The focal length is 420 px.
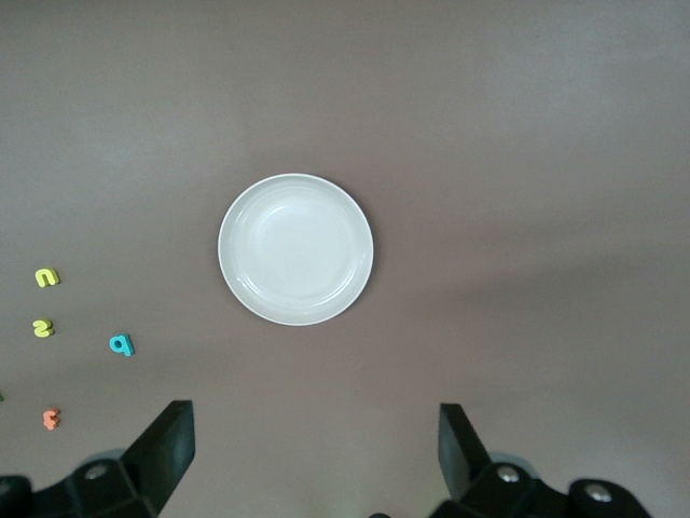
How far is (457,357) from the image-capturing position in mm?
593

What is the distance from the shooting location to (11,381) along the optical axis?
1.972ft

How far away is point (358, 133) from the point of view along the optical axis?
0.526 meters

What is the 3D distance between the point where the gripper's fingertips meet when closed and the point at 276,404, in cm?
48.0

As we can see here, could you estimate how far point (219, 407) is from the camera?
0.611 m

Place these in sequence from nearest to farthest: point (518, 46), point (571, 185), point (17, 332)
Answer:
point (518, 46) → point (571, 185) → point (17, 332)

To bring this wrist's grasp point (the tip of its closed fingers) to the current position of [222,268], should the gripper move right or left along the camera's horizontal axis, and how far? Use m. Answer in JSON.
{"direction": "left", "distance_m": 0.152}

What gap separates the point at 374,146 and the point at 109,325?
44.1 centimetres

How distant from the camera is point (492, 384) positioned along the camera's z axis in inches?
23.72

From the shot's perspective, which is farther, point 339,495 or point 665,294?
point 339,495

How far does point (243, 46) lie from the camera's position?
50.3 centimetres

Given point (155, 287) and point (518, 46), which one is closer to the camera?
point (518, 46)

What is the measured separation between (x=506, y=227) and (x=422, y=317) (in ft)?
0.544

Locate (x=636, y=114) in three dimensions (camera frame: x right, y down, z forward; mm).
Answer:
(365, -184, 522)

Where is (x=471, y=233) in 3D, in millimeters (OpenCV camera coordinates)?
(165, -36, 554)

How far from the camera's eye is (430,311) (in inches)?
22.76

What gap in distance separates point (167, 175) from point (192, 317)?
195mm

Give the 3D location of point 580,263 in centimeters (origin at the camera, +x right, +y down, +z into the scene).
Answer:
(31.6, 0.4, 56.3)

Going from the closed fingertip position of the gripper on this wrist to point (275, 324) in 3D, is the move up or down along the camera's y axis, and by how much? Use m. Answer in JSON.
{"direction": "down", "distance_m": 0.029}

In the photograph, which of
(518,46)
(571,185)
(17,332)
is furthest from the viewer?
(17,332)

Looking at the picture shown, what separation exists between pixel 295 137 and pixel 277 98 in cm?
5.1

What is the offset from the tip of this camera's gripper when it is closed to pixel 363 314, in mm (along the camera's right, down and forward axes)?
(33, 15, 415)

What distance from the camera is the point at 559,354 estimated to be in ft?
1.942

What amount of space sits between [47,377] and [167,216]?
1.002 feet

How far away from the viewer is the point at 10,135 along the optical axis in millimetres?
526

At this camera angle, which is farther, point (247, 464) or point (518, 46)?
point (247, 464)

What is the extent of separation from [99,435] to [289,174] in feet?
1.600
